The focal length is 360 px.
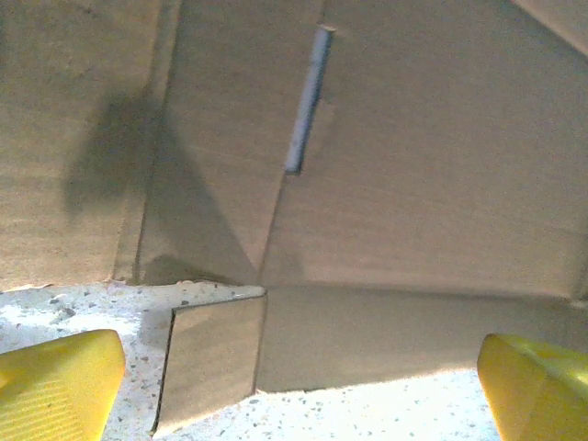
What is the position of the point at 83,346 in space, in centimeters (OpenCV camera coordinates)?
(-4.7, 2.9, 8.0)

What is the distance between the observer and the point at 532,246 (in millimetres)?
239

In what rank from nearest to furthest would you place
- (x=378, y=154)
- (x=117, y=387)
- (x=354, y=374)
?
(x=117, y=387) → (x=378, y=154) → (x=354, y=374)

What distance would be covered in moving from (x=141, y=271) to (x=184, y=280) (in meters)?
0.016

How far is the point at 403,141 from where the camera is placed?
0.168 metres

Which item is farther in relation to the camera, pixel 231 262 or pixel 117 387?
pixel 231 262

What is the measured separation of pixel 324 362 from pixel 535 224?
0.549ft

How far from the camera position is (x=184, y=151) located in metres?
0.127

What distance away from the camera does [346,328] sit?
0.183m

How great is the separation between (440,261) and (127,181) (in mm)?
165

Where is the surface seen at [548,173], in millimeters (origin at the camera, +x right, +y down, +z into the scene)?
(163, -30, 226)

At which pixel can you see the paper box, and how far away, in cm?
[413,184], 17.8 cm

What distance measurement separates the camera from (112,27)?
0.109 metres

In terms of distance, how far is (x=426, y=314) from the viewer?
0.209m

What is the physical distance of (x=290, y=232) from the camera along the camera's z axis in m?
0.154

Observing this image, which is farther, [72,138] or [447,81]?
[447,81]

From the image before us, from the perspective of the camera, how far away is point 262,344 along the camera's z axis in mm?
163

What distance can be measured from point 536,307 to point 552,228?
0.204ft
